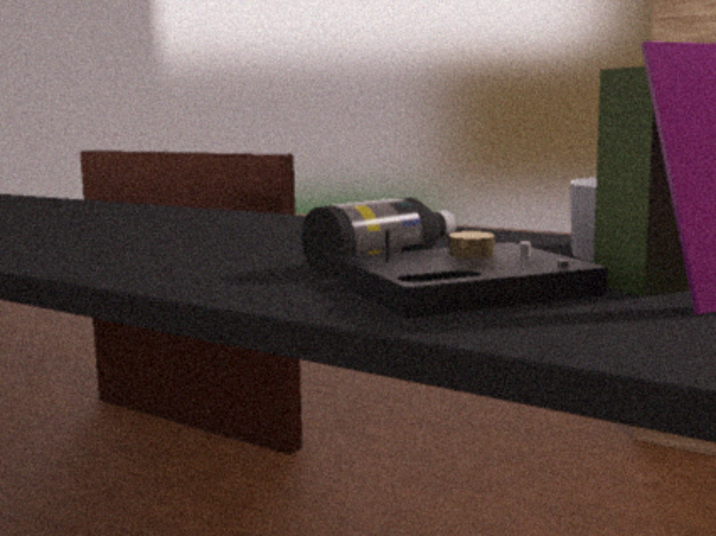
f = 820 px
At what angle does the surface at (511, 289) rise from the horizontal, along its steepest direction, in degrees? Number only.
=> 90
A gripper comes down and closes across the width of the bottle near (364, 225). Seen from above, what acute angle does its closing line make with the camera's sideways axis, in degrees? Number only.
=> 50
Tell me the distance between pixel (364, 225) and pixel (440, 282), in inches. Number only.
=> 6.4
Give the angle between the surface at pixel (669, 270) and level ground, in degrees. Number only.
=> 90
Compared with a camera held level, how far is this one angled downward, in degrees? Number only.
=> 11
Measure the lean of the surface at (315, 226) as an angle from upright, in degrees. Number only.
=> 0
